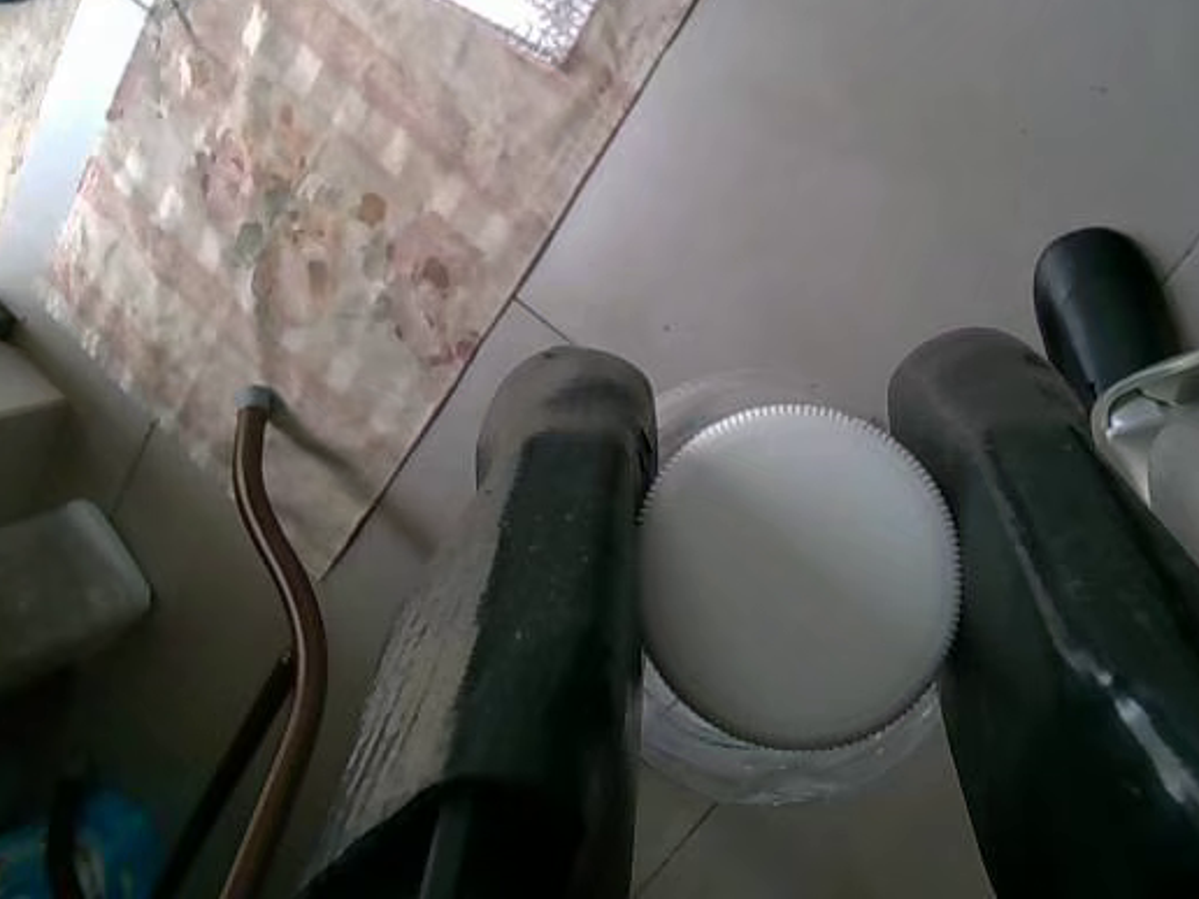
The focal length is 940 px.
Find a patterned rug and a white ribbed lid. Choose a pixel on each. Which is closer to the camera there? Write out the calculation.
Patterned rug: pixel (335, 173), depth ≈ 74.2 cm
White ribbed lid: pixel (800, 549), depth ≈ 7.5 cm
Depths: 7.5 < 74.2
Closer to the camera: white ribbed lid
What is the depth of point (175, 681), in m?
0.883
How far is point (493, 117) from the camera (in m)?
0.685
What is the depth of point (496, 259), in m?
0.705
